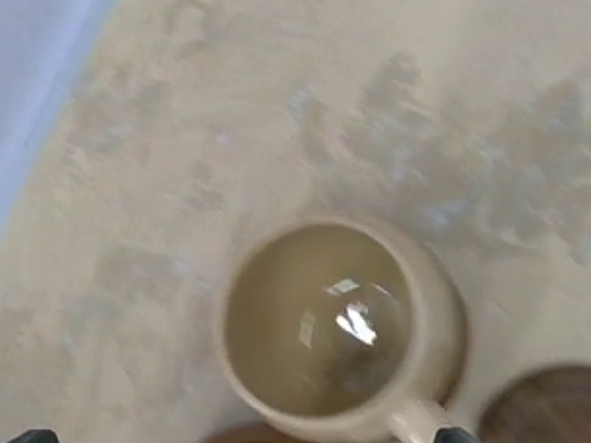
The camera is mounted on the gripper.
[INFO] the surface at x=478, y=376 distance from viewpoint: 361 millimetres.
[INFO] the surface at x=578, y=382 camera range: 343 millimetres.
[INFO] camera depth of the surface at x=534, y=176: 375 millimetres.
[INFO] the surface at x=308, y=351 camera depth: 364 millimetres.
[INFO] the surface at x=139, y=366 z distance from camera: 416 millimetres.
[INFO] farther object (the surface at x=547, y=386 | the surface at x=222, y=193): The surface at x=222, y=193.
